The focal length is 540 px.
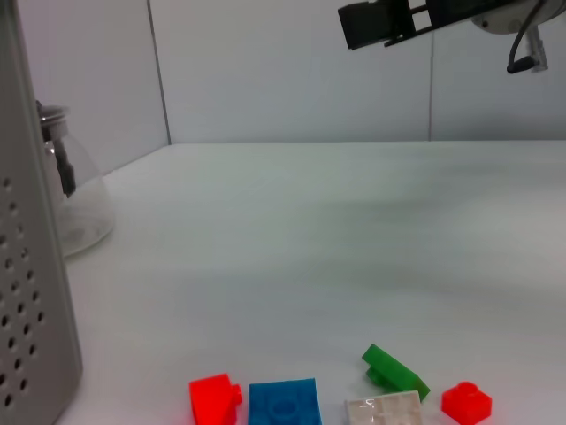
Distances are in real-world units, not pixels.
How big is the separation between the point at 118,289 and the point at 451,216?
0.283 m

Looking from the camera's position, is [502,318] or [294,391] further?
[502,318]

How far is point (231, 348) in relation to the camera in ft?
1.013

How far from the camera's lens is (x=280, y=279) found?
0.384 m

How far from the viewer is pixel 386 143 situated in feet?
2.420

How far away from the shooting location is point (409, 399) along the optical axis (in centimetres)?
23.9

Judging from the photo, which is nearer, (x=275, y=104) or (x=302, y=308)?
(x=302, y=308)

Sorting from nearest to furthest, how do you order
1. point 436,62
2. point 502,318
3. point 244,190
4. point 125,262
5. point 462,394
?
point 462,394 < point 502,318 < point 125,262 < point 244,190 < point 436,62

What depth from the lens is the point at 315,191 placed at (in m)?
0.566

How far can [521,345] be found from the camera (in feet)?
0.955

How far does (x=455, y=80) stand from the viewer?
2.383 feet

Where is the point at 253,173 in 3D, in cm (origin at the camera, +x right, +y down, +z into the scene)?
(-2.9, -5.2, 65.0)

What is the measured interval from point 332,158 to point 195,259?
0.311 m

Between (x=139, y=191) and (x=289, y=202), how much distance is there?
18.7cm

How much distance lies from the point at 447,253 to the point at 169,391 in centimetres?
23.0

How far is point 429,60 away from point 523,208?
31.9 centimetres

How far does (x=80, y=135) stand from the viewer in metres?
0.648

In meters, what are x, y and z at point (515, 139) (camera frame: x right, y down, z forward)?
(0.323, -0.104, 0.738)

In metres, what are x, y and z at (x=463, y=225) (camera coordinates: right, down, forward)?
(0.156, 0.008, 0.453)

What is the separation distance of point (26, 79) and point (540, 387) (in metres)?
0.272

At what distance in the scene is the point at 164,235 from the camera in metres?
0.481

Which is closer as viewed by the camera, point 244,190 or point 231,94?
point 244,190

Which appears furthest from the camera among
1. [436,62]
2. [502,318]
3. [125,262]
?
[436,62]
